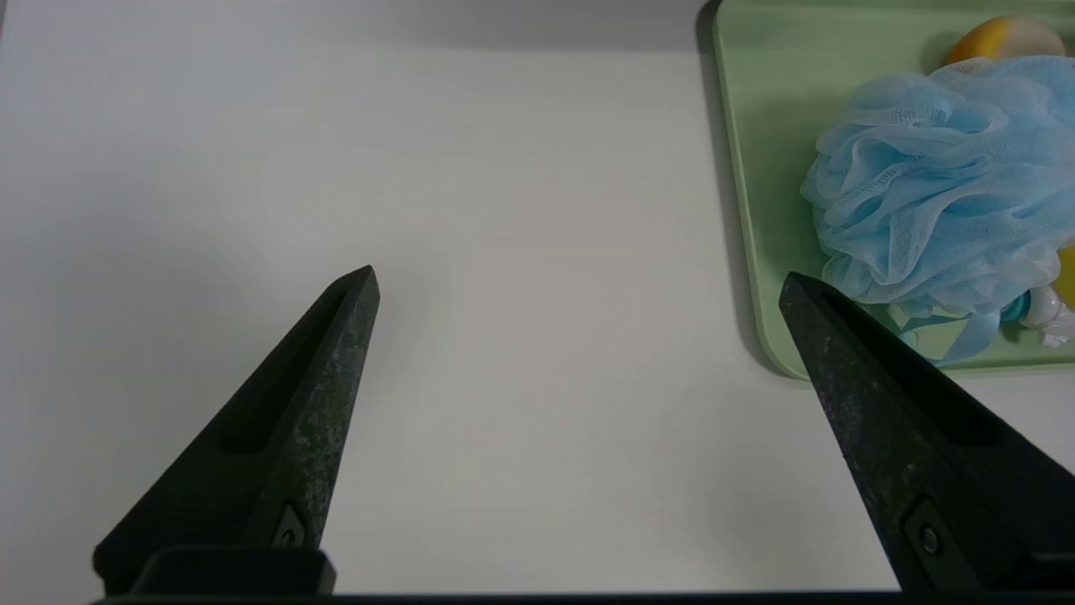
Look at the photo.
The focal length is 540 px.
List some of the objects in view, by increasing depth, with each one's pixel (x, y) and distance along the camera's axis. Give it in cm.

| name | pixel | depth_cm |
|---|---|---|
| blue mesh bath sponge | [951, 189] | 24.7 |
| yellow object | [1064, 285] | 30.7 |
| yellow object | [999, 39] | 34.7 |
| green plastic tray | [788, 69] | 36.5 |

